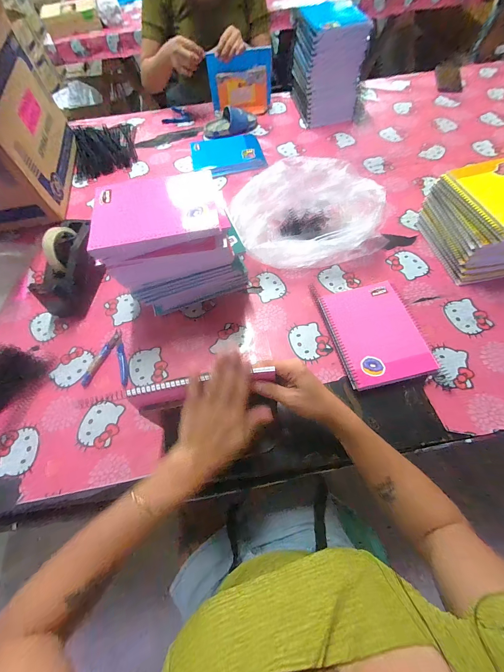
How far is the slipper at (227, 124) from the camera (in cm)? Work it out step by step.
Opposite edges: (204, 129), (257, 119)
Actual size across the line of sight ≈ 17.2 cm
Apparent size = √((257 - 204)² + (129 - 119)²) = 54 px
Focal length ≈ 280 px
Distance = focal length × actual size / apparent size = 280 × 17.2 / 54 = 89.2 cm
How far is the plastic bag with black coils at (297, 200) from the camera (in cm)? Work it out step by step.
Opposite edges: (228, 211), (385, 211)
Actual size across the line of sight ≈ 34.3 cm
Apparent size = 385 - 228 = 157 px
Distance = focal length × actual size / apparent size = 280 × 34.3 / 157 = 61.2 cm
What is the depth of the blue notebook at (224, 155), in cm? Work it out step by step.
Opposite edges: (191, 161), (262, 151)
Actual size across the line of sight ≈ 21.2 cm
Apparent size = √((262 - 191)² + (161 - 151)²) = 72 px
Distance = focal length × actual size / apparent size = 280 × 21.2 / 72 = 82.4 cm
